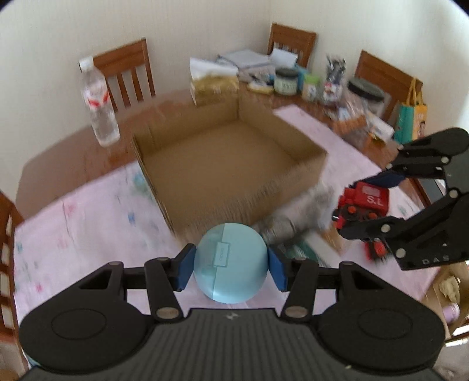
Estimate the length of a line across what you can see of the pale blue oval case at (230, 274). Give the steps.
Physical size ≈ 5.5 cm
Edge pixels: (230, 222), (230, 304)
Apparent size = 304 − 222 = 82 px
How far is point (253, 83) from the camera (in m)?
0.630
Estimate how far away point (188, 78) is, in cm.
125.9
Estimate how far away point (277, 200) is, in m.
0.299
